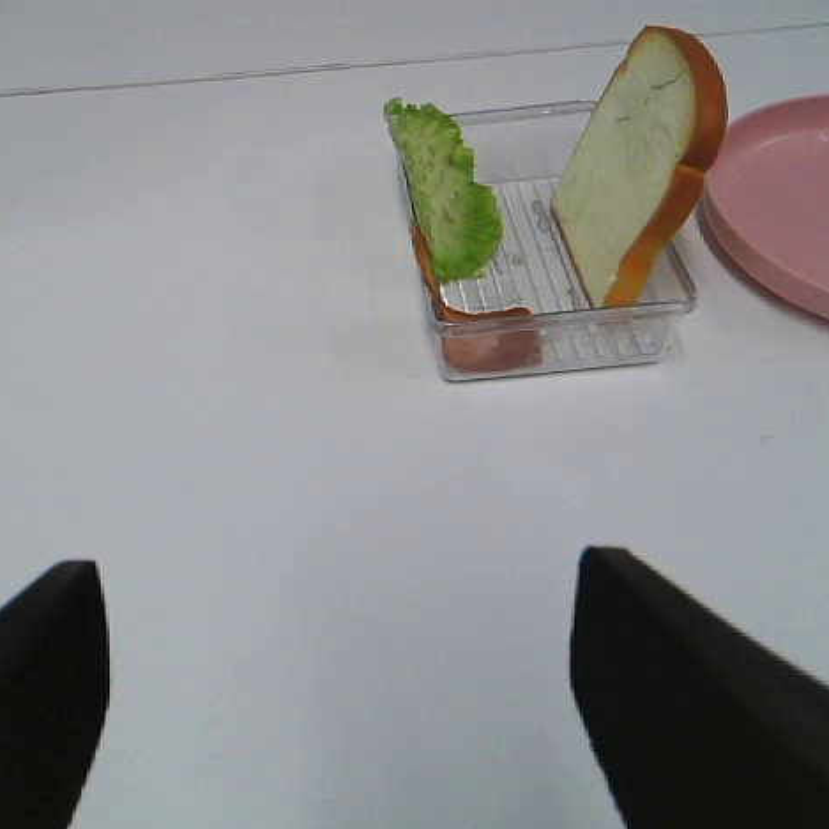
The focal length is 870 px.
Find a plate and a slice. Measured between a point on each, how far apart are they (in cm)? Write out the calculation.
Plate: at (801, 207), depth ≈ 54.6 cm
Slice: at (631, 181), depth ≈ 46.5 cm
Gap across the image ≈ 13.2 cm
Depth gap = 54.6 - 46.5 = 8.1 cm
Total distance = √(gap across the image² + depth gap²) = √(13.2² + 8.1²) = 15.5 cm
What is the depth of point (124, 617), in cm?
39.3
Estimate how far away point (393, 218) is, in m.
0.57
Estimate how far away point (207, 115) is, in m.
0.66
